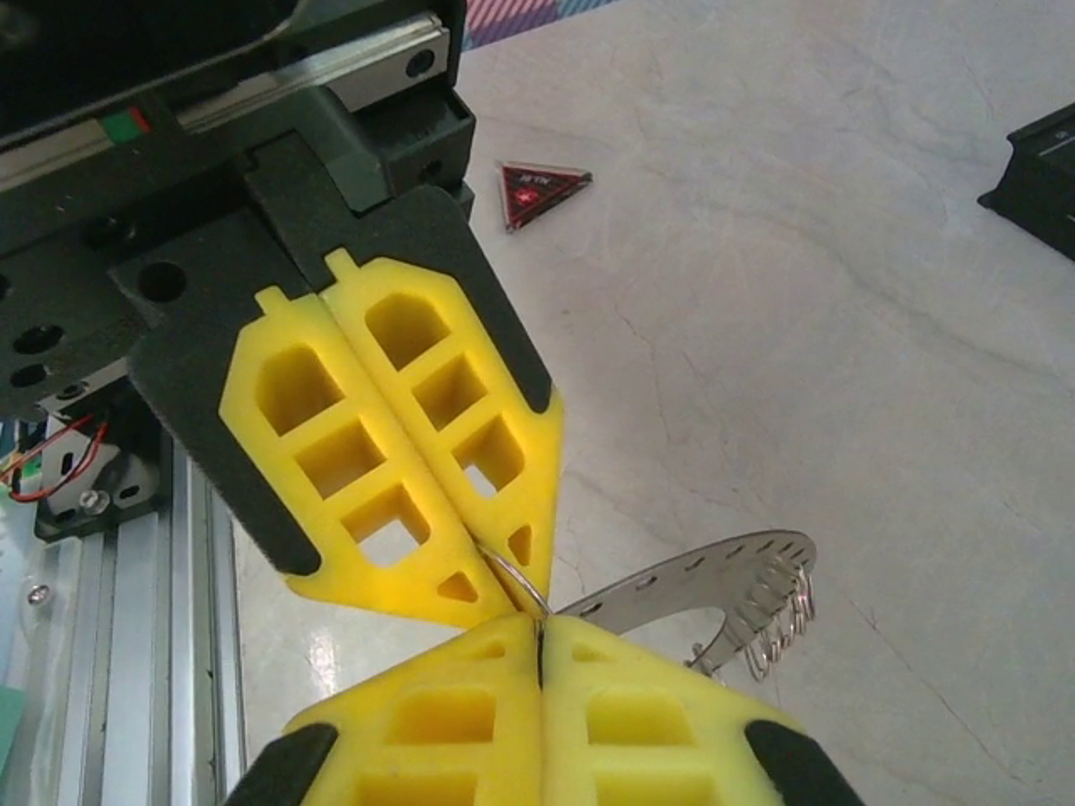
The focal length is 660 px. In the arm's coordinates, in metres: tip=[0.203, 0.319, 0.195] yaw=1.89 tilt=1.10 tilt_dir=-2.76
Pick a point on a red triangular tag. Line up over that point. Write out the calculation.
Red triangular tag: pixel (531, 188)
Where the gripper would land: (602, 795)
Error right in the picture ≈ -0.022 m
Error up in the picture ≈ 0.342 m
Picture right, in the arm's axes = (cos(yaw), sin(yaw)) = (cos(1.89), sin(1.89)) = (-0.314, 0.949)
Picture up, in the arm's axes = (-sin(yaw), cos(yaw)) = (-0.949, -0.314)
Move = error right · picture right + error up · picture up = -0.022 · (-0.314, 0.949) + 0.342 · (-0.949, -0.314) = (-0.318, -0.128) m
Target = tip + move = (0.203, 0.319) + (-0.318, -0.128) = (-0.115, 0.191) m
Length of the move = √((-0.318)² + (-0.128)²) = 0.343 m
Already lined up (within 0.02 m)? 0.343 ≥ 0.02, so no
